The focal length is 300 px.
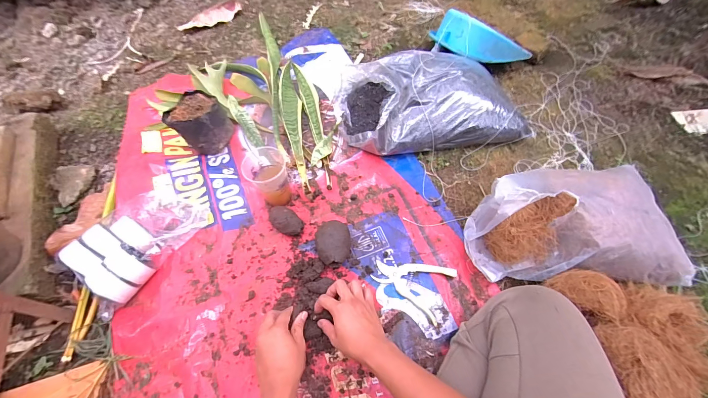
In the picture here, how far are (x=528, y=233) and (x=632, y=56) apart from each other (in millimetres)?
931

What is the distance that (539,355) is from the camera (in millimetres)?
374

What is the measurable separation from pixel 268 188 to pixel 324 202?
145 mm

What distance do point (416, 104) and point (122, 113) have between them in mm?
982

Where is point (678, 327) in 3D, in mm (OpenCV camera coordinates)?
(491, 195, 452)

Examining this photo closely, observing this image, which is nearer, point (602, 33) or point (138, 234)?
point (138, 234)

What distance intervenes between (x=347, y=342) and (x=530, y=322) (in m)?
0.26

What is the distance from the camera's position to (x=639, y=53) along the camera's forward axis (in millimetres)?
993

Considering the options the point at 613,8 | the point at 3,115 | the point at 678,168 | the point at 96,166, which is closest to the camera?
the point at 678,168

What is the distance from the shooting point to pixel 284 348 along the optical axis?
0.46 m

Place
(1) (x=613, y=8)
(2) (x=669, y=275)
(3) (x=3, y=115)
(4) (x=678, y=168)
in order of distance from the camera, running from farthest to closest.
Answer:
(1) (x=613, y=8), (3) (x=3, y=115), (4) (x=678, y=168), (2) (x=669, y=275)

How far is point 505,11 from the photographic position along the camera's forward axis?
1146 millimetres

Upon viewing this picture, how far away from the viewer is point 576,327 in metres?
0.41

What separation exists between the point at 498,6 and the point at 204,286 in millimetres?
1397

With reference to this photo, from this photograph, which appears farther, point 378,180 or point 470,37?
point 470,37

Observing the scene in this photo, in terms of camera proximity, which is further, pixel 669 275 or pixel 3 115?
pixel 3 115

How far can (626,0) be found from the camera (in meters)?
1.19

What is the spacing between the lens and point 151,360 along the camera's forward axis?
1.841 ft

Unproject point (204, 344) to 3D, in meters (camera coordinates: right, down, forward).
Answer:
(-0.285, 0.277, 0.570)

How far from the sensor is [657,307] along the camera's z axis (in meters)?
0.46

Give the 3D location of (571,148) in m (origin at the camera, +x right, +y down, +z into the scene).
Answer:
(0.552, -0.129, 0.757)

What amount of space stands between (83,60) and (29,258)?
99.0 centimetres

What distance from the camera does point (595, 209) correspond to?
1.661ft
